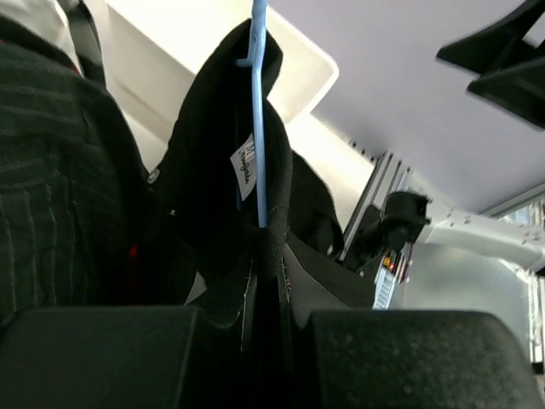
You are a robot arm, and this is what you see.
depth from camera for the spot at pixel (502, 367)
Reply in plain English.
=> That's 1.2 inches.
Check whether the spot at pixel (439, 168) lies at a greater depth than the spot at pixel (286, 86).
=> yes
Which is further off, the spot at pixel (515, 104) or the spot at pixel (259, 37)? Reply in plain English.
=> The spot at pixel (515, 104) is further away.
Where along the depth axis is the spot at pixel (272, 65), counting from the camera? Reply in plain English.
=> Around 6.6 inches.
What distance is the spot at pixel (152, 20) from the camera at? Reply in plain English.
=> That's 23.6 inches.
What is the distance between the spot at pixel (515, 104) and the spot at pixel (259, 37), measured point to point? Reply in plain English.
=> ~11.1 inches
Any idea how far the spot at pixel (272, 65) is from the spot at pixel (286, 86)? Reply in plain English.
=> Close to 22.6 inches.
